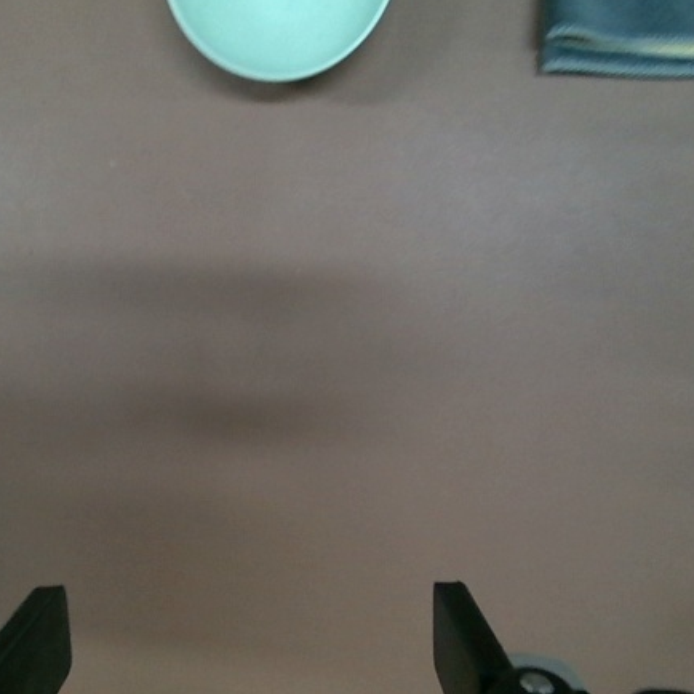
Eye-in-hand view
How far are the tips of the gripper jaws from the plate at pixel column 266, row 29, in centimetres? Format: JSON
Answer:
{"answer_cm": 35.0}
